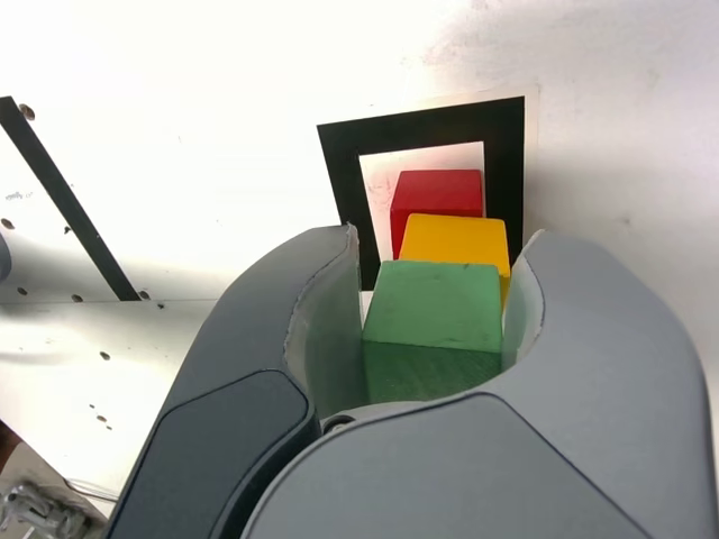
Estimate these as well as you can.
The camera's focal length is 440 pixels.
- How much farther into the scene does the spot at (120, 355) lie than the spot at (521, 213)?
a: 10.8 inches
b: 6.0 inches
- b
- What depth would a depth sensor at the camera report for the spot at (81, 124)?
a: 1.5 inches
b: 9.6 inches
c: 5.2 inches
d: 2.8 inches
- b
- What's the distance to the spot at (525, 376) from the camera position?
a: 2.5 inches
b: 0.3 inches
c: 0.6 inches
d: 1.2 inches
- a
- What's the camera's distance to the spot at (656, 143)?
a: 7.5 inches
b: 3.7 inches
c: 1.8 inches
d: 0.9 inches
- a
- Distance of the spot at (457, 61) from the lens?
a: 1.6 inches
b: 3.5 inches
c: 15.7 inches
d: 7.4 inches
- d
